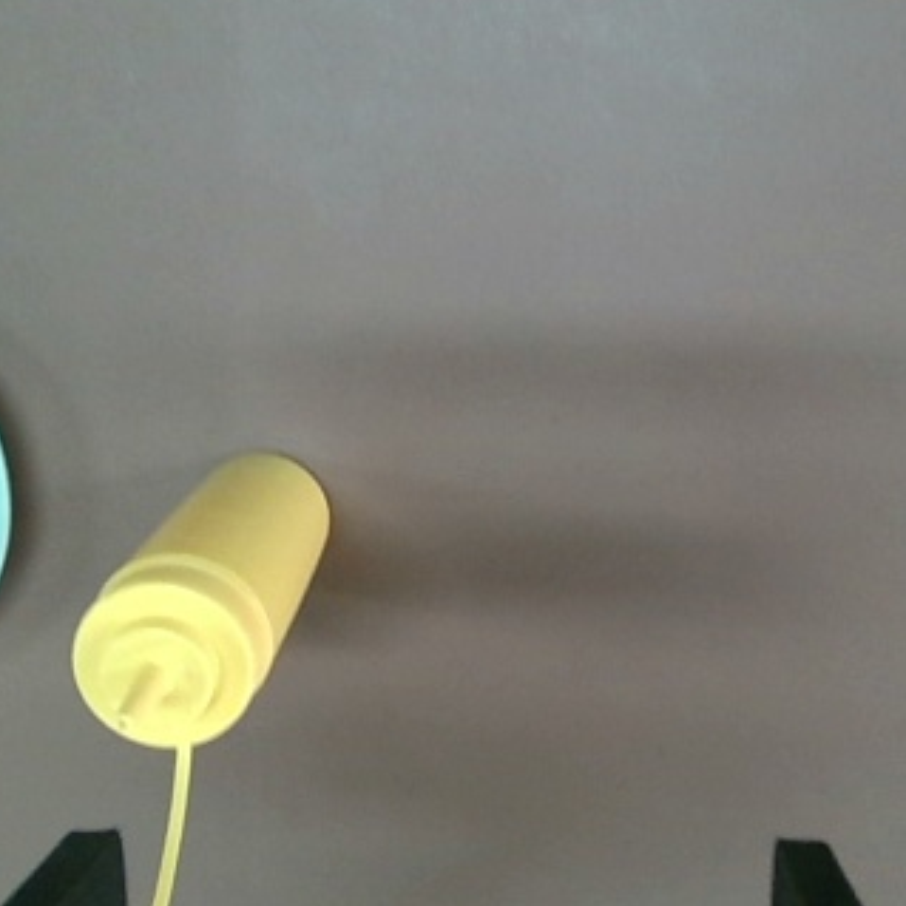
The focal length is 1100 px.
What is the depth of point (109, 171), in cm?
48.7
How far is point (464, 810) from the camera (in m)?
0.570
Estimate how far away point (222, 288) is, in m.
0.500
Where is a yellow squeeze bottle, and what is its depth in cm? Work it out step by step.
Pixel: (174, 648)
Opposite edges: (74, 671), (226, 727)
Apparent size = √((226 - 74)² + (727 - 671)²) = 162 px
True size ≈ 5.3 cm
Distance from the camera = focal length × true size / apparent size = 1100 × 5.3 / 162 = 36.0 cm
